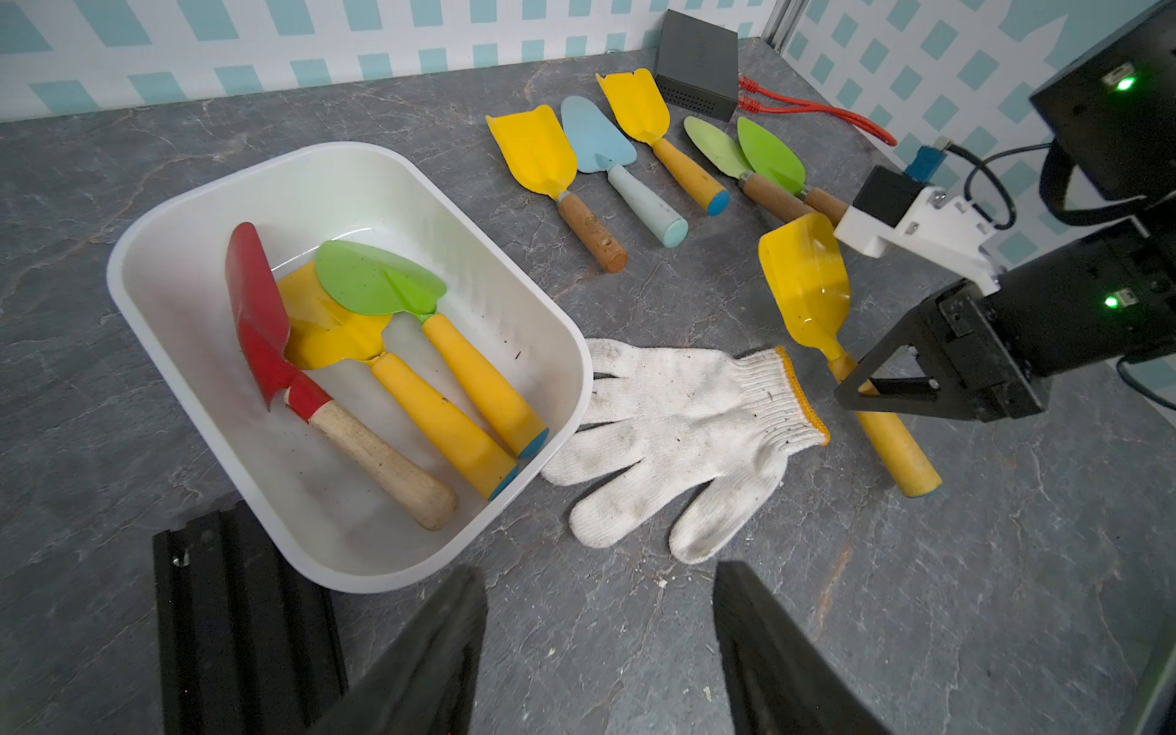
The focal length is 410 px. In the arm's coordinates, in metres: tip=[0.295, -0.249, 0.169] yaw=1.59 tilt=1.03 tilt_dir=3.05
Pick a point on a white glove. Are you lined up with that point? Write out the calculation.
White glove: at (687, 433)
Where the gripper would land if lowered straight down: (543, 609)
Offset right in the image: about 0.091 m
Offset up in the image: about 0.098 m
Image right, in the arm's axes = (cos(yaw), sin(yaw)) = (cos(1.59), sin(1.59)) = (-0.019, 1.000)
Image up, in the arm's axes = (-sin(yaw), cos(yaw)) = (-1.000, -0.019)
Move = offset right * image right + offset up * image up = 0.091 * (-0.019, 1.000) + 0.098 * (-1.000, -0.019) = (-0.100, 0.089) m
New position = tip + move = (0.295, -0.249) + (-0.100, 0.089) = (0.195, -0.160) m
Length of the move = sqrt((-0.100)^2 + 0.089^2) = 0.134 m
Lined up (within 0.02 m)? 0.134 >= 0.02, so no
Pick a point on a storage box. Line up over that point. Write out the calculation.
Storage box: at (173, 255)
Where the gripper would land if lowered straight down: (543, 609)
Offset right in the image: about -0.222 m
Offset up in the image: about 0.158 m
Image right, in the arm's axes = (cos(yaw), sin(yaw)) = (cos(1.59), sin(1.59)) = (-0.019, 1.000)
Image up, in the arm's axes = (-sin(yaw), cos(yaw)) = (-1.000, -0.019)
Move = offset right * image right + offset up * image up = -0.222 * (-0.019, 1.000) + 0.158 * (-1.000, -0.019) = (-0.154, -0.225) m
New position = tip + move = (0.295, -0.249) + (-0.154, -0.225) = (0.141, -0.474) m
Length of the move = sqrt((-0.154)^2 + (-0.225)^2) = 0.273 m
Lined up before the move (within 0.02 m)? 0.273 >= 0.02, so no
